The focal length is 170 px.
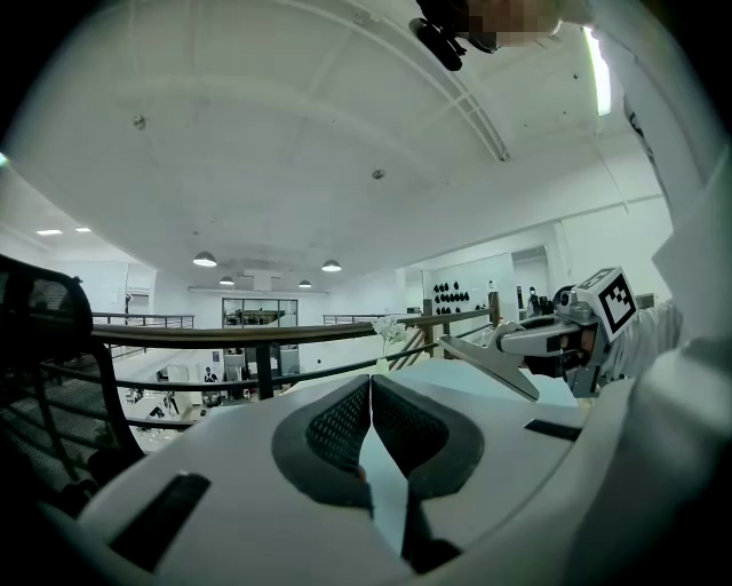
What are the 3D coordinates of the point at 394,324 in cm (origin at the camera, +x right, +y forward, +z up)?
(10.5, 67.8, -12.7)

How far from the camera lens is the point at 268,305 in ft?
17.875

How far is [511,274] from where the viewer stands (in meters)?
3.441

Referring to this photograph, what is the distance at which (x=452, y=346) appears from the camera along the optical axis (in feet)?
0.706

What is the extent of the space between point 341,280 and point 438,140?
4.595m

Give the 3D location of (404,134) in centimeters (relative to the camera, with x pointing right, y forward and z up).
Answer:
(52.7, 194.5, 227.7)

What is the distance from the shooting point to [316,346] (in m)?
5.951

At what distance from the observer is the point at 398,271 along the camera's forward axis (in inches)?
169.21

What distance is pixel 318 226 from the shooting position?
3984mm

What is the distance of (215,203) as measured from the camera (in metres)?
2.459

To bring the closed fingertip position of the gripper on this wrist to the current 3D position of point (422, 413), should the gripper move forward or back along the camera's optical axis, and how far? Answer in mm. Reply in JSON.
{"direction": "back", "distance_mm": 49}

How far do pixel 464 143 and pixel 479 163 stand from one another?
1.858 feet

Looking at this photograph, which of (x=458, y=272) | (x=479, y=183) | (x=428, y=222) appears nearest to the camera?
(x=479, y=183)

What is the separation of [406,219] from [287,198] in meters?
2.578

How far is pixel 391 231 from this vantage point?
4.081 metres

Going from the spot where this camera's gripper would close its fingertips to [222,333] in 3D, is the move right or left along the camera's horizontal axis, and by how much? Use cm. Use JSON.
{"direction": "left", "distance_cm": 54.3}

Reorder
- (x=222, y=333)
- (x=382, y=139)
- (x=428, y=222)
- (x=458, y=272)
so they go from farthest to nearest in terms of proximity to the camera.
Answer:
(x=458, y=272) → (x=428, y=222) → (x=382, y=139) → (x=222, y=333)

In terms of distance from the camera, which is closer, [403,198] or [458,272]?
[403,198]

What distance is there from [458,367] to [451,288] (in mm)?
4431

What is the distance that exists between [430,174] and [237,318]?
6566mm

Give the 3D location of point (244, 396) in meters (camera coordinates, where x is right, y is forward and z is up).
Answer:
(-4.015, 4.433, -3.388)

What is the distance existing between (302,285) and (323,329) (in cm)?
526.7

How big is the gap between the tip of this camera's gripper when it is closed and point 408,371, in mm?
831

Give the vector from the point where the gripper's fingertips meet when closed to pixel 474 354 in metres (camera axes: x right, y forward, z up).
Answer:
(0.131, 0.089, -0.027)

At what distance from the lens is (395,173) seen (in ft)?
8.902

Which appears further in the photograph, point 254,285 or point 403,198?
point 254,285

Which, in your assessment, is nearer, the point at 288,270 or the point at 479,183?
the point at 479,183
